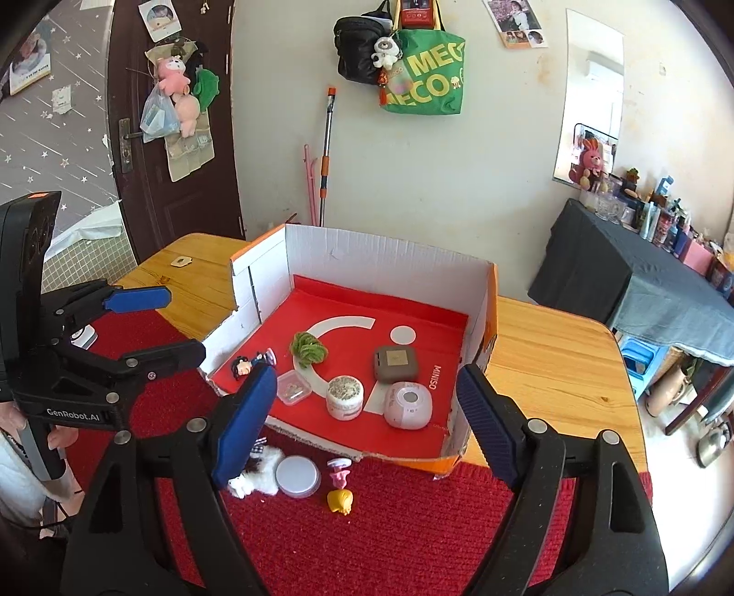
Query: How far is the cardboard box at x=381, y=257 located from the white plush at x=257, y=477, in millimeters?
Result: It comes to 283 millimeters.
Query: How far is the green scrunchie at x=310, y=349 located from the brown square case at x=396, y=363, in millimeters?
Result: It comes to 93 millimeters.
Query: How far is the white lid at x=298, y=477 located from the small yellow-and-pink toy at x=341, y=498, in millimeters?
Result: It comes to 42 millimeters.
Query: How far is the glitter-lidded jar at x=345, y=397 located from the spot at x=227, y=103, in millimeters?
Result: It comes to 1760 millimeters.
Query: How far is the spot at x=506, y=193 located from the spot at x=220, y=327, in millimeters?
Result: It comes to 1238 millimeters.
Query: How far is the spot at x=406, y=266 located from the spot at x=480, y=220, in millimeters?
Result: It comes to 1052 millimeters.
